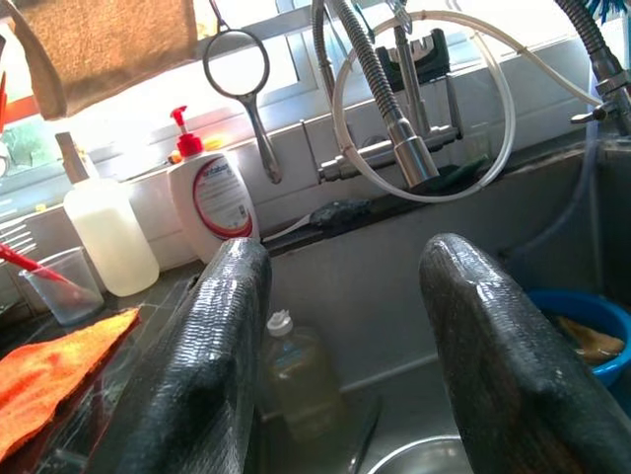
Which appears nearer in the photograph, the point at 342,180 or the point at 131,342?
the point at 131,342

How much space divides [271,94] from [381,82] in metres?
0.327

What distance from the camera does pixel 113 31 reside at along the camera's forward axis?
1.490 ft

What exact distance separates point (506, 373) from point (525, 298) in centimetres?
1.6

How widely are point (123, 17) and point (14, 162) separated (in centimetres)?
29.1

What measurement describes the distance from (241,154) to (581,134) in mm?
447

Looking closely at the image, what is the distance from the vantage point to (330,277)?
487mm

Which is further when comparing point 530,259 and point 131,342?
point 530,259

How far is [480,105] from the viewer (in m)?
0.513

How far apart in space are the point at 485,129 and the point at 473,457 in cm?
50.8

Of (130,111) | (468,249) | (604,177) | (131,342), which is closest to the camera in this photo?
(468,249)

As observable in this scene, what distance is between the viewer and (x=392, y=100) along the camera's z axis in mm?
280

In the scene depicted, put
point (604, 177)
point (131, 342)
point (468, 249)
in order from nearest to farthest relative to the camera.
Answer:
point (468, 249)
point (131, 342)
point (604, 177)

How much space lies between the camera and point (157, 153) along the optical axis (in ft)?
1.871

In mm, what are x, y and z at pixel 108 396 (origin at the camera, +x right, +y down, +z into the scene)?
(-154, 118, 284)

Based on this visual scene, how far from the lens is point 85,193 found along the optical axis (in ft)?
1.475

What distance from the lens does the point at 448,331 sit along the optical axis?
0.082 m

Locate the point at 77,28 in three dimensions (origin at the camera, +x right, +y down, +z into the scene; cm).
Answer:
(-27.8, -23.8, 44.8)

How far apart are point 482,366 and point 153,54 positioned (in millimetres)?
518

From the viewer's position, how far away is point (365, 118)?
51.2 cm

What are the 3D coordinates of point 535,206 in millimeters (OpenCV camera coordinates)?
(277, -36, 495)

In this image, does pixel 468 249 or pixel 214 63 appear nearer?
pixel 468 249

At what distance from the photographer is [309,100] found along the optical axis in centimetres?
57.5
